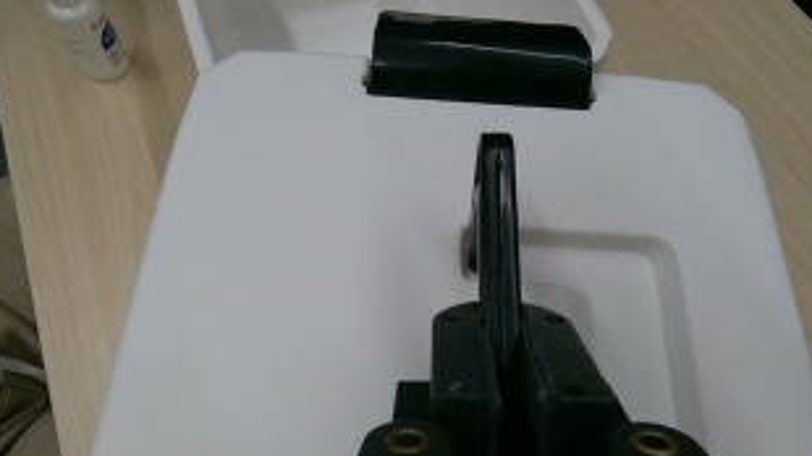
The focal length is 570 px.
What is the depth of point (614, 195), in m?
0.160
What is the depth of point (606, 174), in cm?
16.3
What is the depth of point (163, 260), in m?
0.140
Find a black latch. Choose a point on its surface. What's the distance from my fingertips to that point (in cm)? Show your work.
Where the fingertips would meet: pixel (483, 350), depth ≈ 11.2 cm
Black latch: pixel (506, 64), depth ≈ 16.7 cm
Ahead = object depth - fingertip depth = 16.7 - 11.2 = 5.5 cm
Right of the fingertips ≈ 1.1 cm
Down from the fingertips ≈ -8.0 cm
Distance = √(ahead² + right² + down²) = √(5.5² + 1.1² + (-8.0)²) = 9.8 cm
